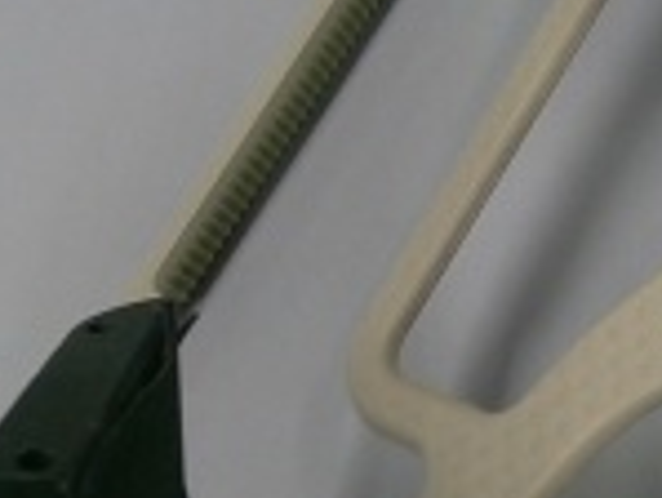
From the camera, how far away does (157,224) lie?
6.34 inches

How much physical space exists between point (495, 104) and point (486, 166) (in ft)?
0.035

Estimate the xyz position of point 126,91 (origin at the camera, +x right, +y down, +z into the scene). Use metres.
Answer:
(-0.037, -0.028, 0.176)

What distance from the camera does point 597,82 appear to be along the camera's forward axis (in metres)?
0.140

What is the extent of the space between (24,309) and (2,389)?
14mm

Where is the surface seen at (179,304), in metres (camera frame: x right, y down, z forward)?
(-0.024, 0.009, 0.153)

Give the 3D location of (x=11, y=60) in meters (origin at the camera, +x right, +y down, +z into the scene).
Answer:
(-0.063, -0.037, 0.192)

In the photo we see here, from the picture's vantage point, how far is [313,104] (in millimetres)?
158

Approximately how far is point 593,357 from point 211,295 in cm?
8.2

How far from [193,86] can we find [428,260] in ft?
0.194

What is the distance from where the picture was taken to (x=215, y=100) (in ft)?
0.548

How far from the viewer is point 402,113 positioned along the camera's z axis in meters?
0.152

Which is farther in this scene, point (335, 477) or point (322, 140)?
point (322, 140)

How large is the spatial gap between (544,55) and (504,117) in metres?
0.011

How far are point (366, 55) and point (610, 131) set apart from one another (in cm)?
4.3

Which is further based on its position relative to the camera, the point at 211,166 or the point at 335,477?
the point at 211,166

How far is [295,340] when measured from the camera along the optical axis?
0.142 m

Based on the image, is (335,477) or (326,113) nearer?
(335,477)

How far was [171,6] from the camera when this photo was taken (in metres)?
0.180

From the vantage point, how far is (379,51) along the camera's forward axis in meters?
0.158

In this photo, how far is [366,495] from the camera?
0.422ft
